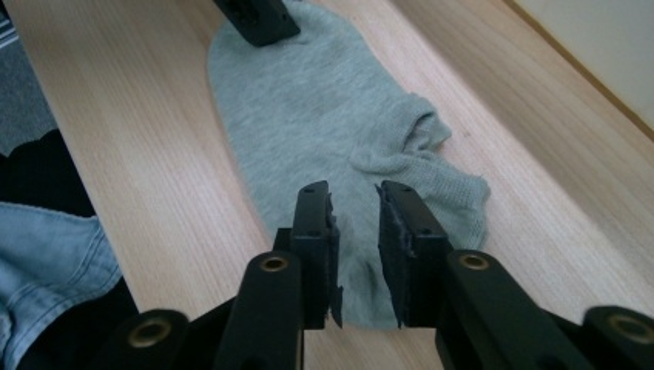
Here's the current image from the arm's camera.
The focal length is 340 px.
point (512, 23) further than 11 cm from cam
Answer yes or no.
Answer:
Yes.
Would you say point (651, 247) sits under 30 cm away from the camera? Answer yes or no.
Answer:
Yes.
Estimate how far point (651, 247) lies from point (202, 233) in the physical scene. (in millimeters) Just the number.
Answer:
181
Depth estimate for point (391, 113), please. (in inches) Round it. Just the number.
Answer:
5
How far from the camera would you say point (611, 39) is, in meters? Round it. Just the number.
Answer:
0.13
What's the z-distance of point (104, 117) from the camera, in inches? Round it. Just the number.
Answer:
6
